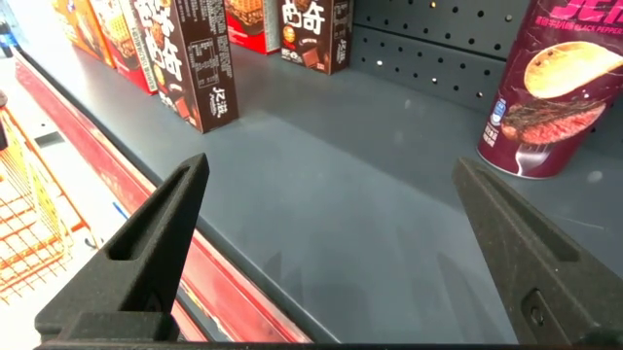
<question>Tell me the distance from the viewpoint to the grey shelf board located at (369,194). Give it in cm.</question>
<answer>27.1 cm</answer>
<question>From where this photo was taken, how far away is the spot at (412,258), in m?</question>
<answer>0.225 m</answer>
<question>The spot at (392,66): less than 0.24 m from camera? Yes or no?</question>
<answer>no</answer>
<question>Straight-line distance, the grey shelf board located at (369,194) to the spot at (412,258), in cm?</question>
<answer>6.6 cm</answer>
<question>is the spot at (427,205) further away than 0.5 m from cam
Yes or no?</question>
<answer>no</answer>
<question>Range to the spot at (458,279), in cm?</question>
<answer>21.2 cm</answer>
